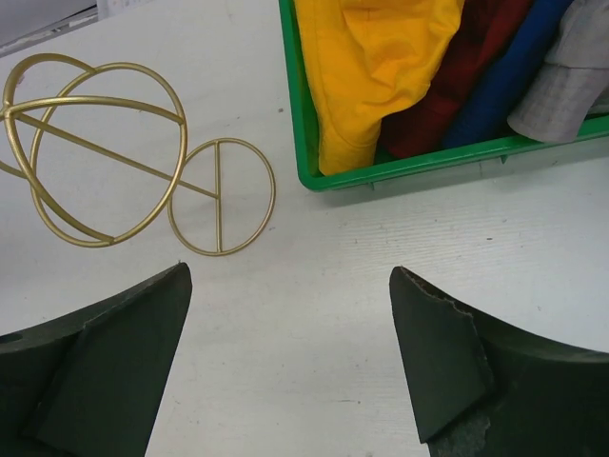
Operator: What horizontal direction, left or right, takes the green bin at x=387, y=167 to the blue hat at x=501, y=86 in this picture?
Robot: right
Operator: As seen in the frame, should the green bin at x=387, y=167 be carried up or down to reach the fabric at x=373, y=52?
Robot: up
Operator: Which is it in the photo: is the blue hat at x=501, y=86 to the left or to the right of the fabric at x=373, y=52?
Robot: right
